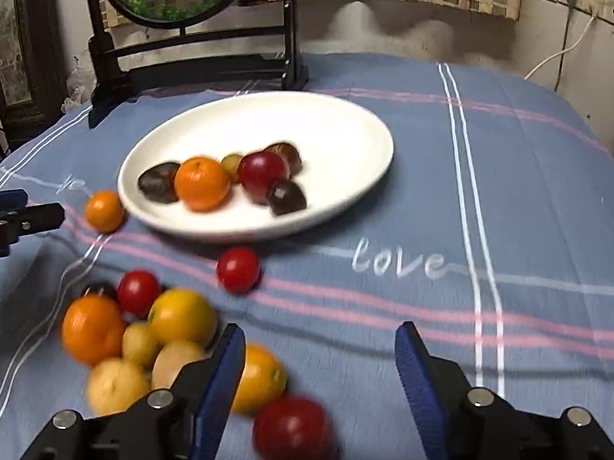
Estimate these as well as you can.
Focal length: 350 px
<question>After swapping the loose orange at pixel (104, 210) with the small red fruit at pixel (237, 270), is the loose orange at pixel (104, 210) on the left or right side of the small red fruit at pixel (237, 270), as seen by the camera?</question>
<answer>Right.</answer>
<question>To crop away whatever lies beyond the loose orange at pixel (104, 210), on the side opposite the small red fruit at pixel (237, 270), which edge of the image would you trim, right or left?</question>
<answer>Left.</answer>
